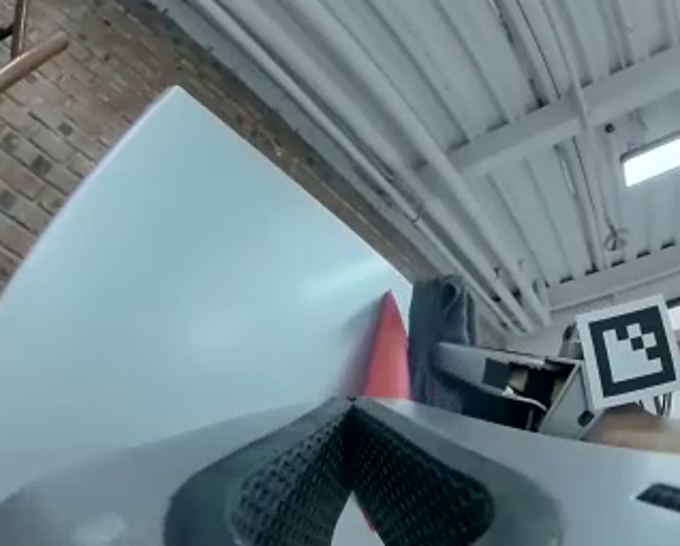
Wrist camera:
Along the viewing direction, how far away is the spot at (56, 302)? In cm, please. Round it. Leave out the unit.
12
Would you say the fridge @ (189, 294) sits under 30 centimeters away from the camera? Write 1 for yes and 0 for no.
1
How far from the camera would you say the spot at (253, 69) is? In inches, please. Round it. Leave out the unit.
45
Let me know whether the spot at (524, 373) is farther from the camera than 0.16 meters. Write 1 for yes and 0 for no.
1
